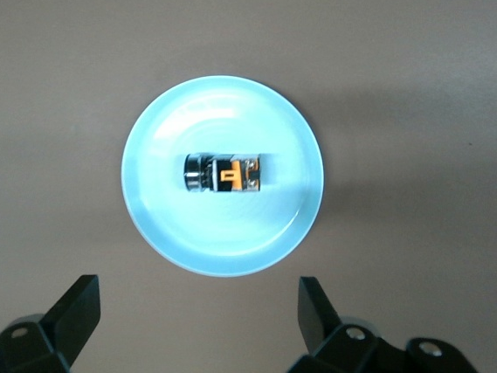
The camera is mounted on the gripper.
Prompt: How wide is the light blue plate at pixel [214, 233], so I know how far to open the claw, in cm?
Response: I'd estimate 18.3 centimeters.

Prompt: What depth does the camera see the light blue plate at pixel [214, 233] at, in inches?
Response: It's roughly 12.9 inches from the lens.

